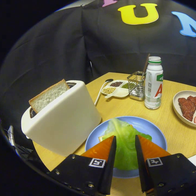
the surface at (138, 61) vs the white bottle seen at (153, 83) depth delta:
30.2 centimeters
the white bottle seen at (153, 83)–the small white dish seen at (116, 88) distance:
24.0 centimeters
measured distance the desk seen at (183, 136) to the blue plate seen at (152, 129):
10.7 centimeters
